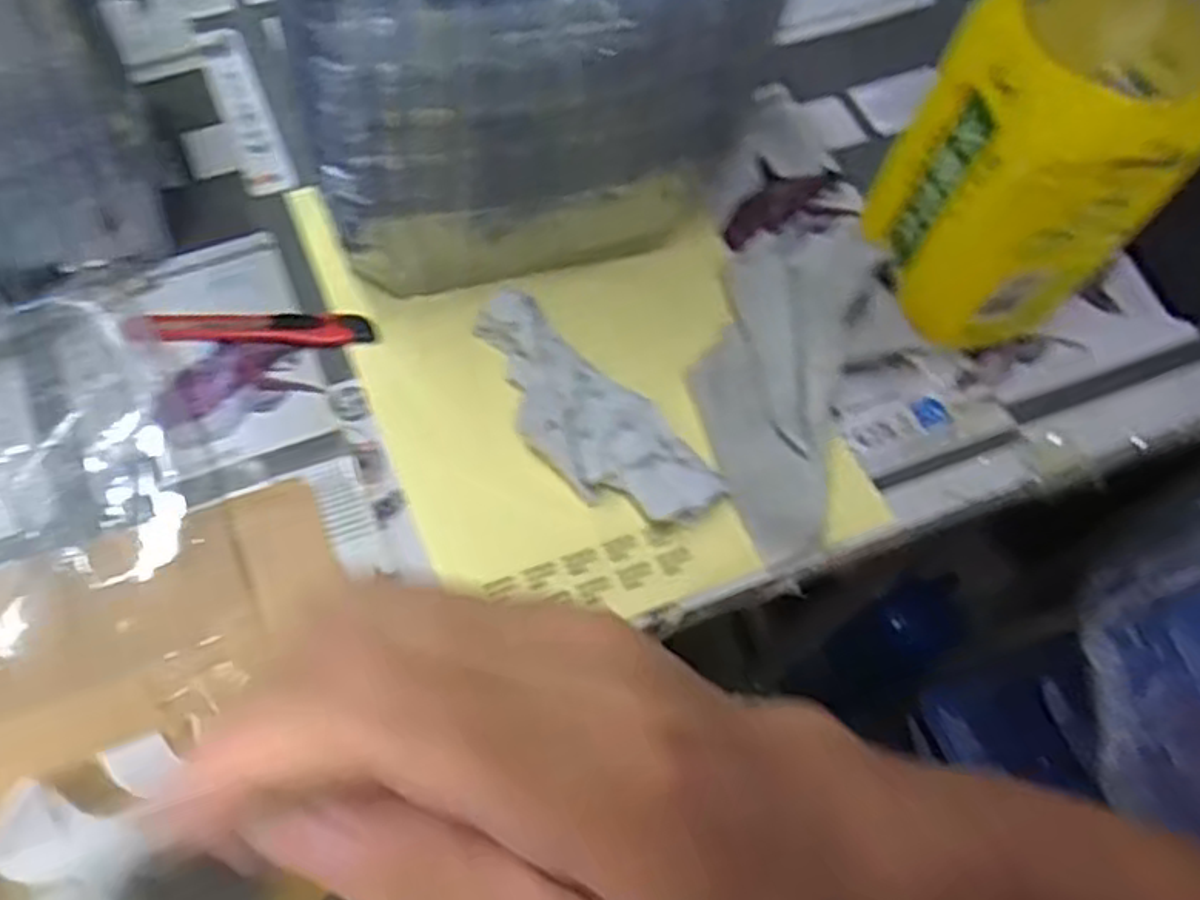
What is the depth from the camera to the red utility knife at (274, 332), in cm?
45.6
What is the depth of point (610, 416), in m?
0.406
